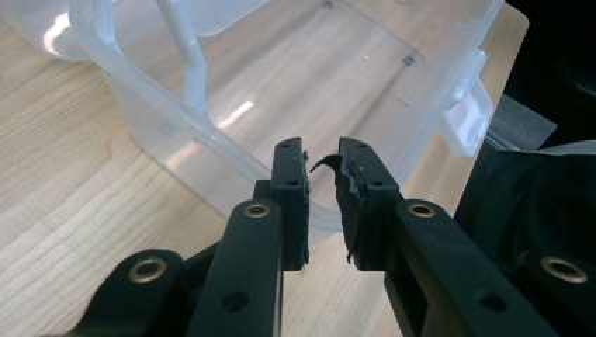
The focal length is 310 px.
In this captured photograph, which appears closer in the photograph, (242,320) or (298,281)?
(242,320)

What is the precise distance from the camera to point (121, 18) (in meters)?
0.278

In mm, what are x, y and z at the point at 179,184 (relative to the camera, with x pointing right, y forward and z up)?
(-86, 224, -12)

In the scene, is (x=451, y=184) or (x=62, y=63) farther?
(x=451, y=184)

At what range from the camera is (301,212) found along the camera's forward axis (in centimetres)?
8.6

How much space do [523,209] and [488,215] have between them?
0.034m

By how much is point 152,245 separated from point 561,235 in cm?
33.6

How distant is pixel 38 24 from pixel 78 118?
0.100 metres

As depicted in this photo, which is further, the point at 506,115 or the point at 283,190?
the point at 506,115

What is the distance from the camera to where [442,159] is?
0.986ft

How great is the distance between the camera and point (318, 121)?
0.925 ft

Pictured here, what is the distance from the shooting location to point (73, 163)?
0.211 meters

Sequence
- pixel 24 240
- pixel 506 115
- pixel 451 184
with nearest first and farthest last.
pixel 24 240 < pixel 451 184 < pixel 506 115

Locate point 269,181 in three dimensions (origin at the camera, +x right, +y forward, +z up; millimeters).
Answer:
(-9, 99, -5)

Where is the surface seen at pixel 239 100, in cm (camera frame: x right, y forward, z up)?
(-5.0, 27.0, 6.0)

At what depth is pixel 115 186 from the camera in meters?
0.211

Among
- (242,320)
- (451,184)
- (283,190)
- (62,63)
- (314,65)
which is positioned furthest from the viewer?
(314,65)

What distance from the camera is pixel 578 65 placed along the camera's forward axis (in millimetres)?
429

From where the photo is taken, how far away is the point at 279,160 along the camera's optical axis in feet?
0.330

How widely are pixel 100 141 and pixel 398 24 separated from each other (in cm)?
36.2

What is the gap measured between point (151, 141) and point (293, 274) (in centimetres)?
13.4

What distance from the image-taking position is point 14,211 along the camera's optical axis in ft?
0.622

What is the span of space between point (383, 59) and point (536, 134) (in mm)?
1520
